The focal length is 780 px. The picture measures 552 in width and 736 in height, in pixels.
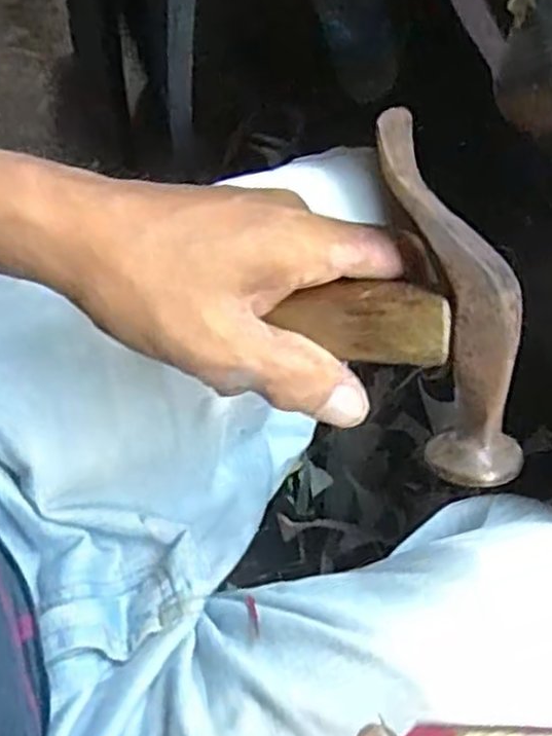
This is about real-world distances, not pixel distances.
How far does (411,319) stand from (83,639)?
0.694 feet

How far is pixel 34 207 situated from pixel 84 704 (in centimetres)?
21.9

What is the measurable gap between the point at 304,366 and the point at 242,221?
57 mm

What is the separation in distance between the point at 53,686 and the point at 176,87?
42.3 centimetres

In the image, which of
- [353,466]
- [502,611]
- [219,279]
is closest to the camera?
[219,279]

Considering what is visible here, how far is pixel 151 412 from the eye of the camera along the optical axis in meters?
0.407

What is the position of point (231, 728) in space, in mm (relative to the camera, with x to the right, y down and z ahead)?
(-15, 137, 313)

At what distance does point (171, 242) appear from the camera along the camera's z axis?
0.902 feet

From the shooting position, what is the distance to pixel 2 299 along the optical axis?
0.415m

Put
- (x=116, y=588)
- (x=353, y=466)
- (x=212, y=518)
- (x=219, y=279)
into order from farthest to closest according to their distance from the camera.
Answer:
(x=353, y=466), (x=212, y=518), (x=116, y=588), (x=219, y=279)

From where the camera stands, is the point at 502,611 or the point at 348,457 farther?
the point at 348,457

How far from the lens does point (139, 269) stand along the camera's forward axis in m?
0.272

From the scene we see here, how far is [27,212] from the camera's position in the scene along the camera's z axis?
0.275 meters

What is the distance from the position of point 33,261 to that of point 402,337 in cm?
13.4

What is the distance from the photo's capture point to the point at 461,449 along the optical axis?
28.3cm

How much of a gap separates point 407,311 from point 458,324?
0.019 metres

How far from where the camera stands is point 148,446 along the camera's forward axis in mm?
413

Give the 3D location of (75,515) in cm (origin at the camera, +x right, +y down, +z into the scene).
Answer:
(-9.4, 6.9, 39.5)

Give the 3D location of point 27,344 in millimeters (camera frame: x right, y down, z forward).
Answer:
(-119, -13, 397)

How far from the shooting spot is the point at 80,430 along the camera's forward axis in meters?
0.394

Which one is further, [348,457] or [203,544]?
[348,457]

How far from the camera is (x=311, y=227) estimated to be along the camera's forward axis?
0.923 feet

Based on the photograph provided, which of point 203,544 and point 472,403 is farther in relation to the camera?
point 203,544
